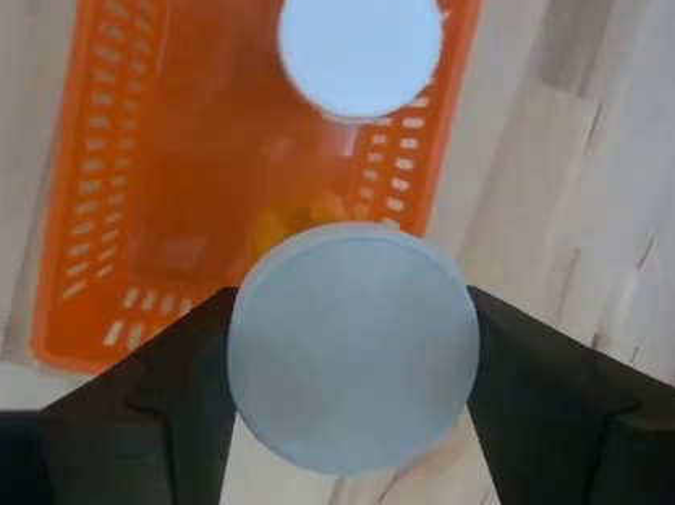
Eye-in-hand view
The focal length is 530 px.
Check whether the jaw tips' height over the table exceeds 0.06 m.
Yes

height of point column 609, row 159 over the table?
Its height is 0.000 m.

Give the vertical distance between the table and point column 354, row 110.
Its height is 0.068 m.

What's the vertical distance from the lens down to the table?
The camera is at 0.215 m.

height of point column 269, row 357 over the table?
It's 0.132 m up.

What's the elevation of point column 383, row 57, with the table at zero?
It's 0.069 m up.

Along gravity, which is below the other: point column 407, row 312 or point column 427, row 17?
Point column 427, row 17 is lower.

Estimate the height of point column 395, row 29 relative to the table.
It's 0.069 m up.

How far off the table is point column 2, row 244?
It's 0.000 m up.

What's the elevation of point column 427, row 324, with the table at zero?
Its height is 0.133 m.

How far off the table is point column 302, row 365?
Its height is 0.132 m.

